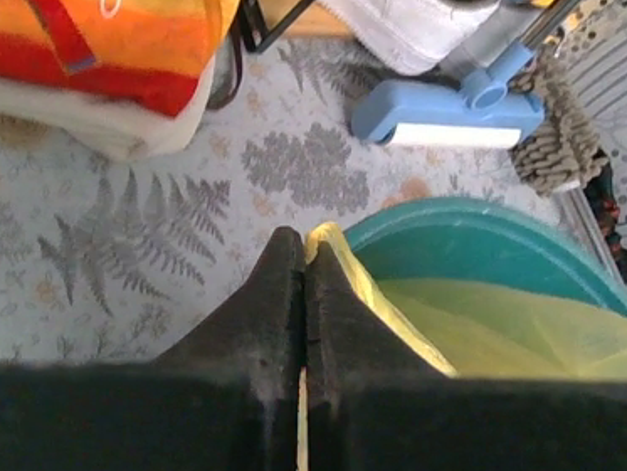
From this vantage point, how far off is the bin at 490,221? (in millimeters)
About 268mm.
Is the point at 456,81 less than 1000mm away from where the picture was taken? (yes/no)
yes
The point at 291,332 and the point at 79,320: which one is nearer to the camera?
Closer: the point at 291,332
Please identify which of the point at 165,290 and the point at 390,192 is nearest the camera.
The point at 165,290 is nearer.
Give me the range from the camera to the point at 148,455. (in millimeters)
Roughly 33mm.
What's the camera's distance to the point at 108,199? (in millimeters)
It's roughly 467mm from the lens.
How far is it from the bin at 490,221 over to the point at 291,332? (in millimeters)
I get 191mm.
